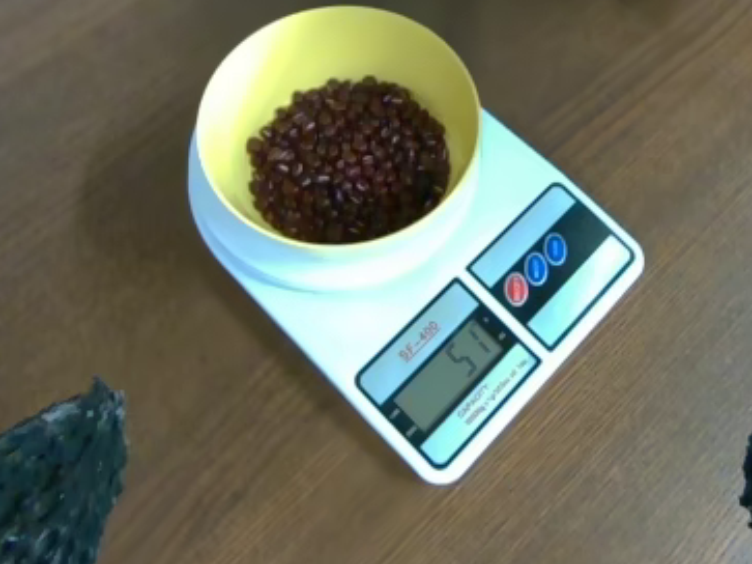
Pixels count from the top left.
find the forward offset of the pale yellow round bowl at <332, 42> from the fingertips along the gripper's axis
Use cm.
Moving straight along its axis, the tool tip reaches the level of the pale yellow round bowl at <332, 42> after 25.0 centimeters.
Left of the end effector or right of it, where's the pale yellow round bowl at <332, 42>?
With the gripper as reference, the pale yellow round bowl at <332, 42> sits to the left.
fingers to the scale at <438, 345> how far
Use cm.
From the fingertips, the distance to the scale at <438, 345> comes to 21.6 centimeters.
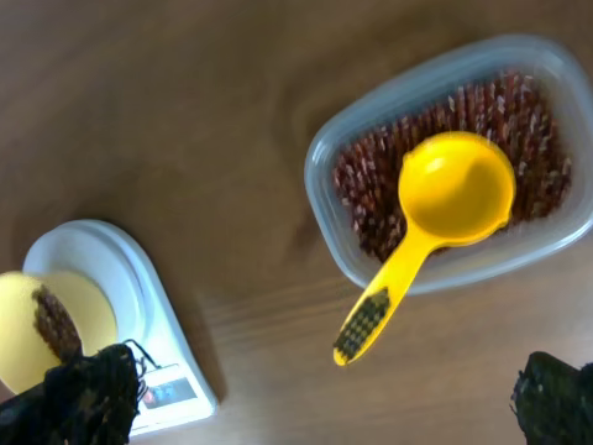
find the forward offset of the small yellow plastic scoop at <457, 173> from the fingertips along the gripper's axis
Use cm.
Moving straight along its axis, the tool tip reaches the level of the small yellow plastic scoop at <457, 173> after 16.2 centimeters.
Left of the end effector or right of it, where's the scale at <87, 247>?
With the gripper as reference, the scale at <87, 247> sits to the left.
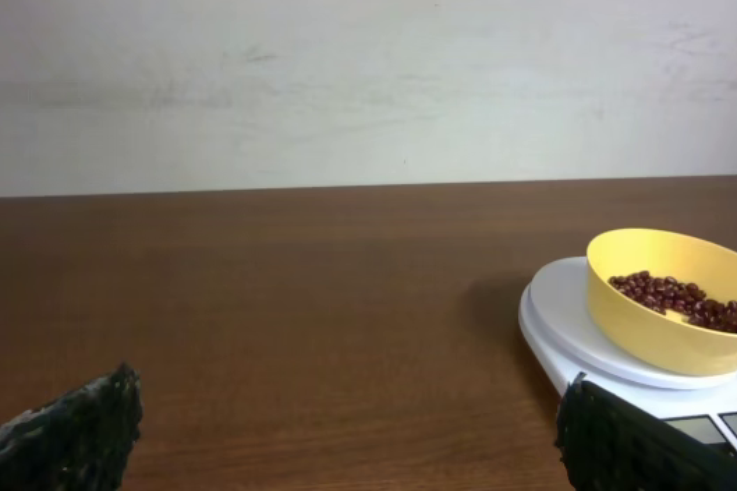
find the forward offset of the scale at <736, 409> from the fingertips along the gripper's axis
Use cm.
Moving straight along its axis, the tool tip reaches the level of the scale at <736, 409> after 13.2 centimeters.
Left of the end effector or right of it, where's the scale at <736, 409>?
With the gripper as reference, the scale at <736, 409> sits to the right.
